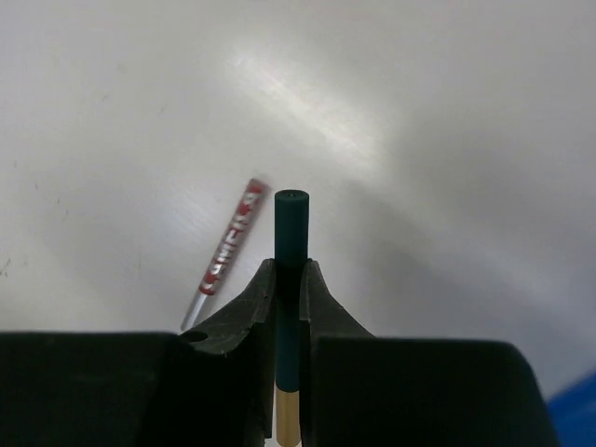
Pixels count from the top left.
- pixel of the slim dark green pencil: (291, 223)
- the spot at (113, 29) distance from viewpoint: 26 centimeters
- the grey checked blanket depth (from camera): Not in this picture
